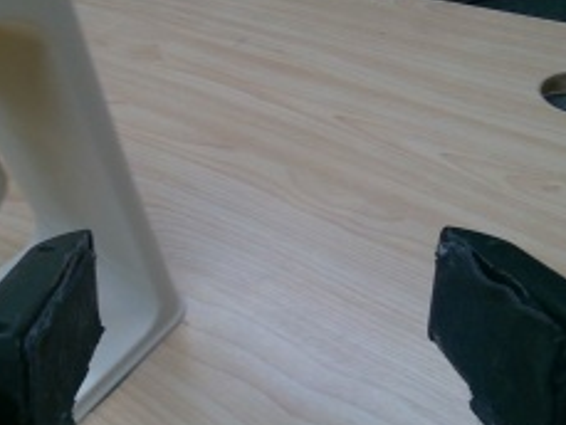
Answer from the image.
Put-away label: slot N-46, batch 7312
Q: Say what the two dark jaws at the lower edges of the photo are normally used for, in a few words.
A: Gripping and holding objects
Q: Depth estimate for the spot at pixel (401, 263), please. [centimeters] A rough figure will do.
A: 28
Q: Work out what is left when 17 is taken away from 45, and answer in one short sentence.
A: Taking 17 away from 45 leaves 28.
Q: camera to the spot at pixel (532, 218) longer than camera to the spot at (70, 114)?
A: Yes
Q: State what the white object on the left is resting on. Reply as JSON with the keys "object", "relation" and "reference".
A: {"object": "white object", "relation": "on", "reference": "wood-grain surface"}
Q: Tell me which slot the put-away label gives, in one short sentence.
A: The label gives slot N-46.
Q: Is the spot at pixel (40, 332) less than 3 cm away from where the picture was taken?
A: No
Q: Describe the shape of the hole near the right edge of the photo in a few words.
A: Round
